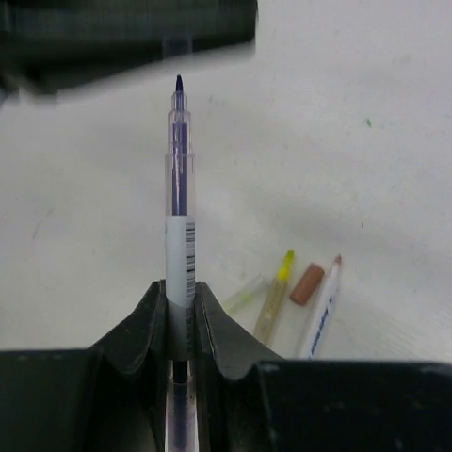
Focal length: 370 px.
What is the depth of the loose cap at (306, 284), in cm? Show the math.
True span ≈ 3.2 cm
Edges: (295, 302), (319, 266)
Span in the image = √((319 - 295)² + (302 - 266)²) = 43 px
Depth = focal length × true span / span in the image = 370 × 3.2 / 43 = 27.5 cm
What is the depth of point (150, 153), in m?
0.396
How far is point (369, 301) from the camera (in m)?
0.250
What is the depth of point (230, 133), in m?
0.361
